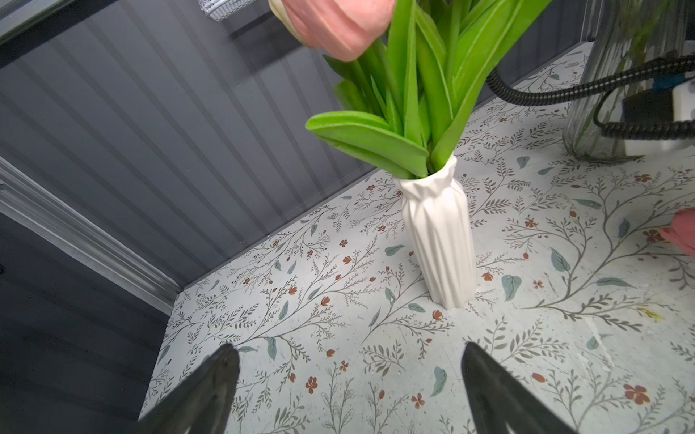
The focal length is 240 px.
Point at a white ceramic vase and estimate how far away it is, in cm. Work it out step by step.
Pixel: (435, 204)
Edges: (413, 242), (469, 228)
Apparent span = √((469 − 413)² + (242 − 228)²) = 58 px
Real span ≈ 5.1 cm
Depth = focal length × real span / apparent span = 240 × 5.1 / 58 = 21.1 cm
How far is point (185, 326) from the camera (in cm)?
46.9
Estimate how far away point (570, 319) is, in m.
0.238
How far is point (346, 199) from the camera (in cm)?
53.5
